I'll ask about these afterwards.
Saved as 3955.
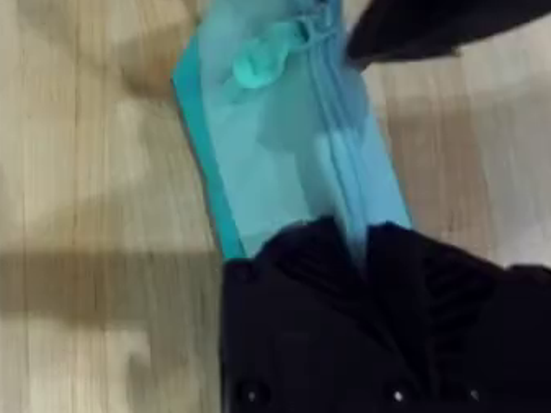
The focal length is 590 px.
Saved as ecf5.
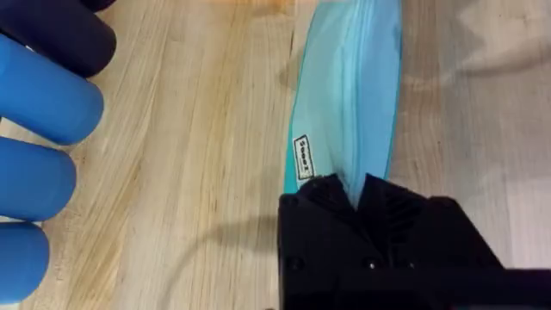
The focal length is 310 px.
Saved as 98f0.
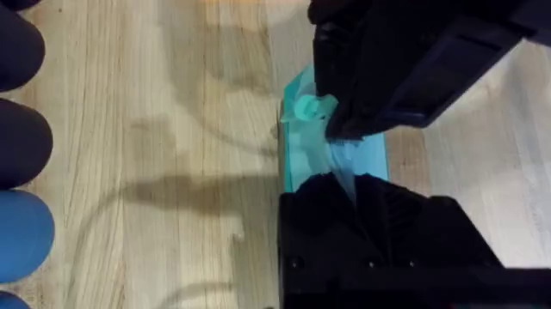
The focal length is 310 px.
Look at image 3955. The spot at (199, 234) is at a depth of 28.2 centimeters.
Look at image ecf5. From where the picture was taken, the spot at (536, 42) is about 27.6 centimeters away.
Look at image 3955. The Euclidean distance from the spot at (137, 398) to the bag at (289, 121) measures 14.2 centimeters.
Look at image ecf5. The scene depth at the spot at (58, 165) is 29.8 centimeters.
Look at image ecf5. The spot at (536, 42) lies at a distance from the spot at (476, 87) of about 6.8 centimeters.
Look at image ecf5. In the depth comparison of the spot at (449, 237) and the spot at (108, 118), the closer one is the spot at (449, 237).
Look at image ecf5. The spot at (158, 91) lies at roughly 32.4 centimeters from the camera.
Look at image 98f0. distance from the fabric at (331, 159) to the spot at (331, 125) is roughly 2.1 centimeters
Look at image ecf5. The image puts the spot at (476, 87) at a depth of 27.4 centimeters.
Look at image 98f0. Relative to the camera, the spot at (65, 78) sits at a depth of 28.1 centimeters.
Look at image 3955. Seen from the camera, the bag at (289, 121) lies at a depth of 22.0 centimeters.
